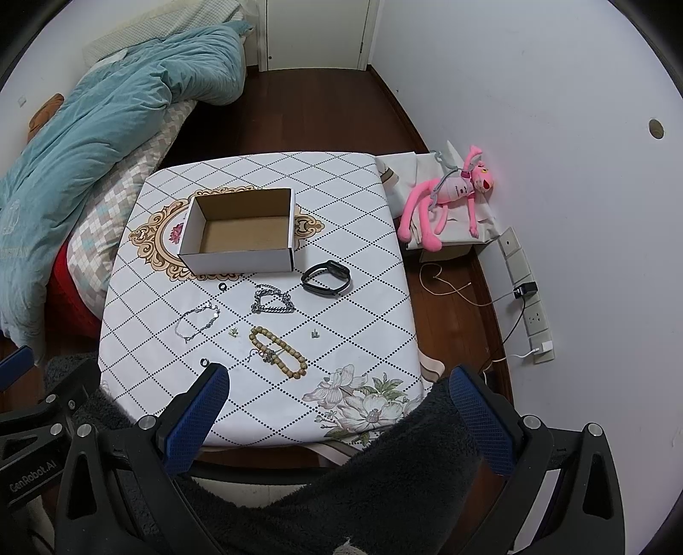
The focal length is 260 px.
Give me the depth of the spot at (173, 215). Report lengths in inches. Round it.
17 in

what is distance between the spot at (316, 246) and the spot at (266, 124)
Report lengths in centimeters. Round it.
123 cm

